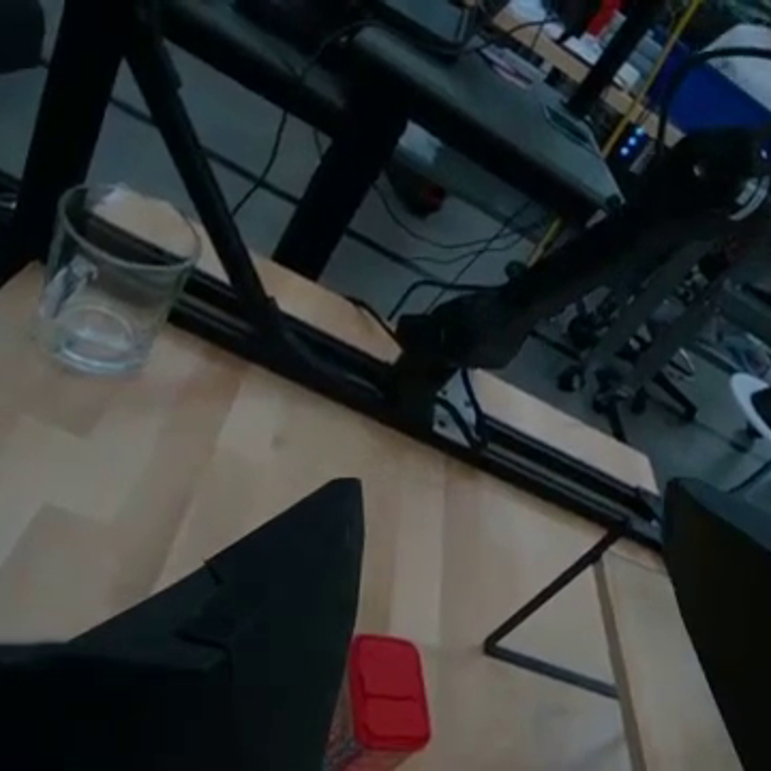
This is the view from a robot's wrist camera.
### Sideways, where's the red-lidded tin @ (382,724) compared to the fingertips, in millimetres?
left 48 millimetres

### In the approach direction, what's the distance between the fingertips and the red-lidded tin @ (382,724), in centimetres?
approx. 19.6 centimetres

